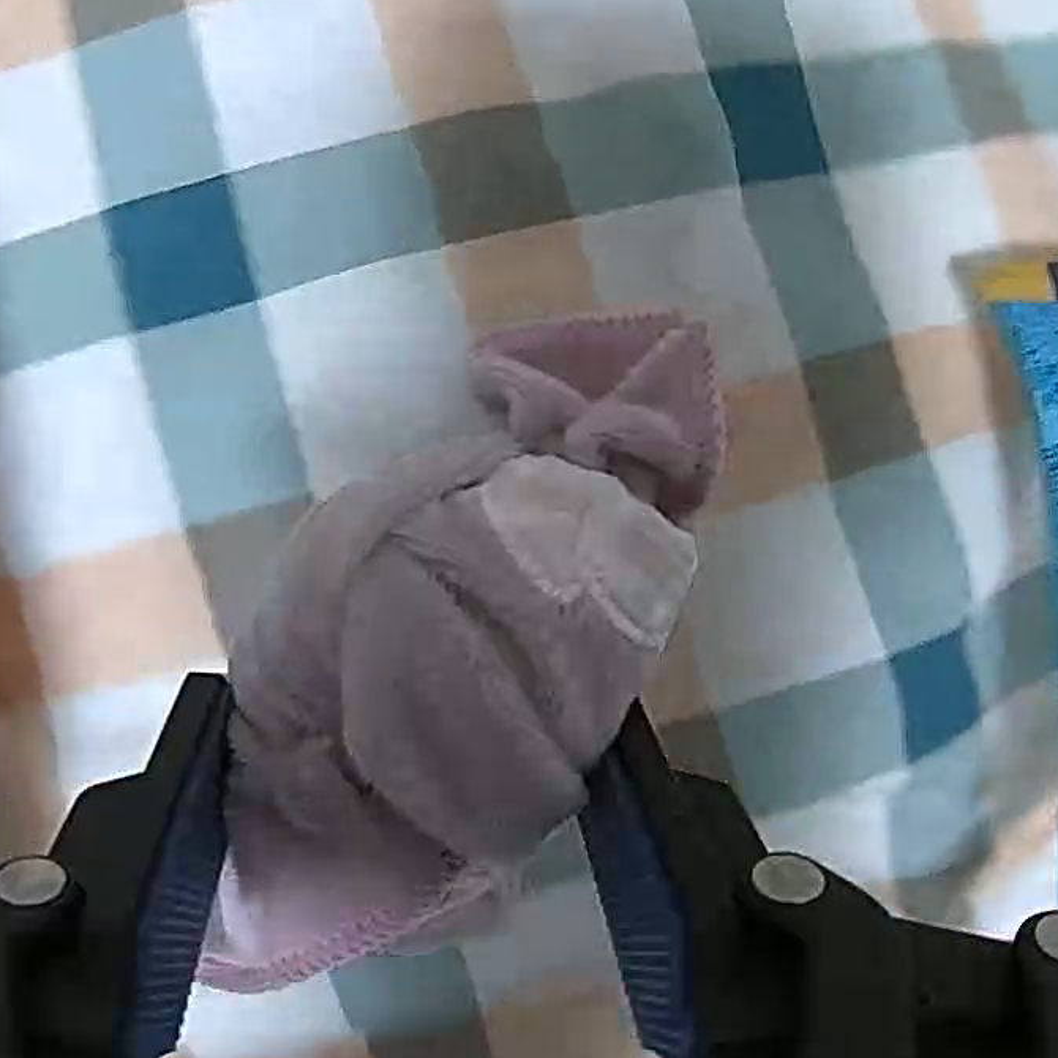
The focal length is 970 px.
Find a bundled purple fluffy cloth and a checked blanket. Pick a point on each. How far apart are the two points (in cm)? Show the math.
Bundled purple fluffy cloth: pixel (447, 651), depth ~ 10.4 cm
Checked blanket: pixel (272, 38), depth ~ 20.8 cm
Difference across the image ~ 12.0 cm
Depth difference = 20.8 - 10.4 = 10.4 cm
Total distance = sqrt(difference across the image**2 + depth difference**2) = sqrt(12.0**2 + 10.4**2) = 15.9 cm
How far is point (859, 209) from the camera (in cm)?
21.3
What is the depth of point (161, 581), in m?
0.202
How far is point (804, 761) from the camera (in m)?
0.209
